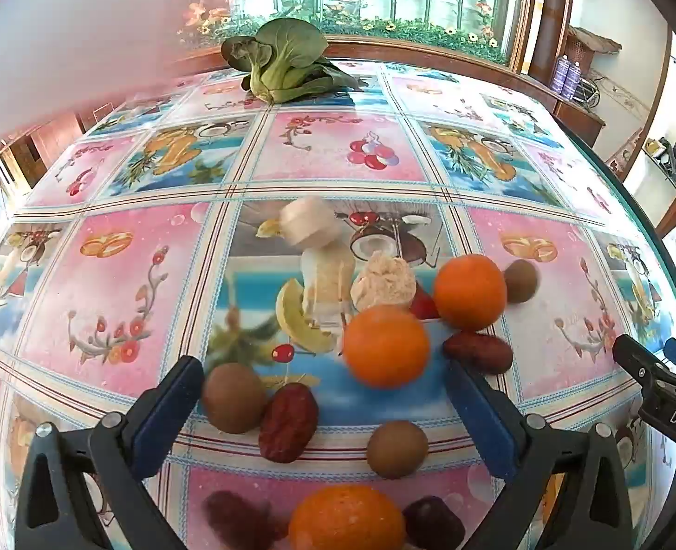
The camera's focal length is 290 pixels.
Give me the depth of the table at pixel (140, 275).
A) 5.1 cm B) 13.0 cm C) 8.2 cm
B
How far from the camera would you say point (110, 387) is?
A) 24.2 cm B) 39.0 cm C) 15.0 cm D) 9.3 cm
D
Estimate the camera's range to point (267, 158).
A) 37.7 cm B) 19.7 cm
B
